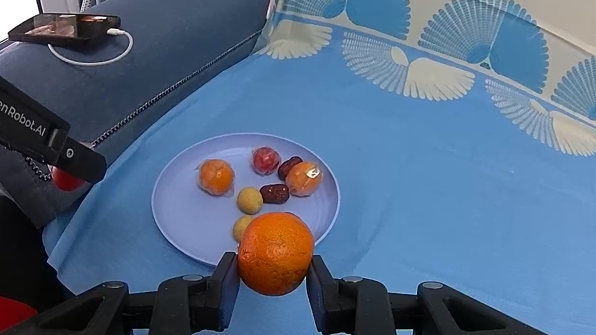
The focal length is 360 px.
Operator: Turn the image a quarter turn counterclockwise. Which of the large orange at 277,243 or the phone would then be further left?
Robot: the phone
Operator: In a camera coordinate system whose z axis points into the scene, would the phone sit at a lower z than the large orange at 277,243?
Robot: no
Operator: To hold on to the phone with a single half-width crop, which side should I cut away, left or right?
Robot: right
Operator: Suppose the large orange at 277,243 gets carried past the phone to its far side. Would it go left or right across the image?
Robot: left
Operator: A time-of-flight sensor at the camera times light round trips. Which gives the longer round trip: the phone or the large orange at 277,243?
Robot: the phone
